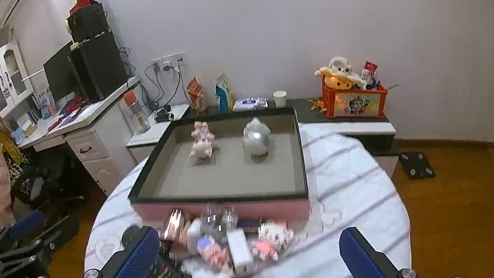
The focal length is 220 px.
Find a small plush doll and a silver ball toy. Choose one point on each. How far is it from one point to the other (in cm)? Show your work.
Small plush doll: pixel (273, 240), depth ≈ 26.0 cm
Silver ball toy: pixel (257, 138), depth ≈ 38.7 cm
Offset in the image plane ≈ 14.4 cm
Depth offset = 38.7 - 26.0 = 12.7 cm
Distance = √(offset in the image plane² + depth offset²) = √(14.4² + 12.7²) = 19.2 cm
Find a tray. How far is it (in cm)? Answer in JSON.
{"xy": [301, 166], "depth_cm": 32.0}
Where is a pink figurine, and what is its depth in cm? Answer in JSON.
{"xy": [201, 145], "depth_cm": 41.2}
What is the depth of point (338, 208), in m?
0.300
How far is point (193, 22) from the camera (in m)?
0.978
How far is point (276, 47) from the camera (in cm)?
104.6
